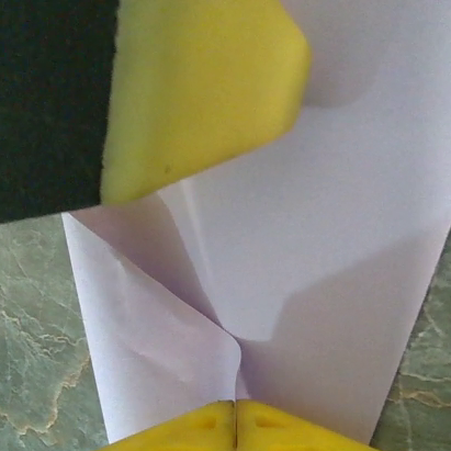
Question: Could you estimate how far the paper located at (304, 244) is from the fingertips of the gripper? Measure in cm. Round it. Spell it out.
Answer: four centimetres

